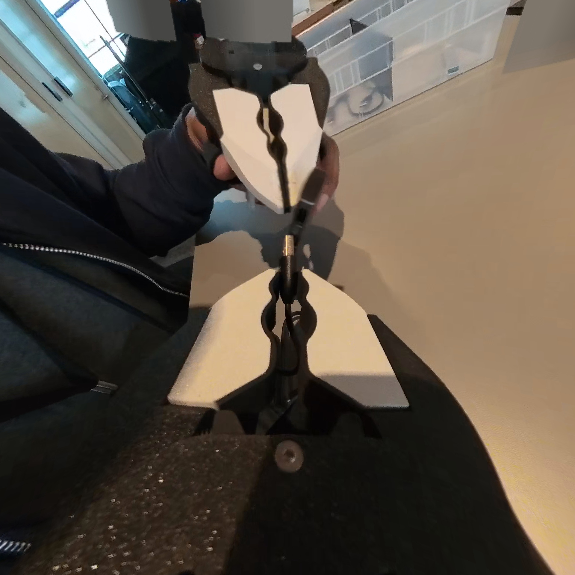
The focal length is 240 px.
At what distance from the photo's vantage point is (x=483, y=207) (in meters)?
0.21

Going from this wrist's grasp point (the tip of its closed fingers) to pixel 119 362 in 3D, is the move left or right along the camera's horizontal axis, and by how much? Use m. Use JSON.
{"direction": "left", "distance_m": 0.147}

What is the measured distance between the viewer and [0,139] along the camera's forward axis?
0.706 feet

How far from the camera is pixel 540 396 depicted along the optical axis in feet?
0.43

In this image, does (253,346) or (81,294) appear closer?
(253,346)

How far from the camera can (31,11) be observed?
2475 millimetres

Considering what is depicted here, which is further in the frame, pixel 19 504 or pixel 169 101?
pixel 169 101

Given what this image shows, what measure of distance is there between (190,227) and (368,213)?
0.775 feet

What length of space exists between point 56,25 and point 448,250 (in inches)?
182.07

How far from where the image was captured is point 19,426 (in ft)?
0.48

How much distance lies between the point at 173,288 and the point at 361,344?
0.27m

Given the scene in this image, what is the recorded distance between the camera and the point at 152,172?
282mm

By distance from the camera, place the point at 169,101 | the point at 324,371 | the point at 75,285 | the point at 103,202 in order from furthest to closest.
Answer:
the point at 169,101 → the point at 103,202 → the point at 75,285 → the point at 324,371

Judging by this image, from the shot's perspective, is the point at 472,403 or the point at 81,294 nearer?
the point at 472,403

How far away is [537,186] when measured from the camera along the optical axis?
201 millimetres

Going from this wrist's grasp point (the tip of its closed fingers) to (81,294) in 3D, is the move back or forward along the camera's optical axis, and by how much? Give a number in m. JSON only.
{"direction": "forward", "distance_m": 0.062}

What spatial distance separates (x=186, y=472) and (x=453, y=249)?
230 mm

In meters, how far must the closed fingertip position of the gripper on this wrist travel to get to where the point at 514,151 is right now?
0.26

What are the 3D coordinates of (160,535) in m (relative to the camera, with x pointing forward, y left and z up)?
(0.040, 0.021, -0.041)

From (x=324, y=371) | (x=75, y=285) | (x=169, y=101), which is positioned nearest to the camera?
(x=324, y=371)

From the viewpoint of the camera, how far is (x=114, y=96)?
316.1 cm

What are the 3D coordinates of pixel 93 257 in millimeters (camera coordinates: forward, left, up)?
(226, 182, 28)

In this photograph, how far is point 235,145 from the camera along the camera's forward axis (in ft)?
0.45

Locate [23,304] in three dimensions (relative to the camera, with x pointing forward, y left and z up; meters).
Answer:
(0.169, 0.185, -0.012)

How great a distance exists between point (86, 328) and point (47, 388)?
5.0 centimetres

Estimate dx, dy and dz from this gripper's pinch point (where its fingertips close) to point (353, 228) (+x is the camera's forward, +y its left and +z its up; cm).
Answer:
(11.4, -7.0, 5.5)

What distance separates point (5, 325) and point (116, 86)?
465.0cm
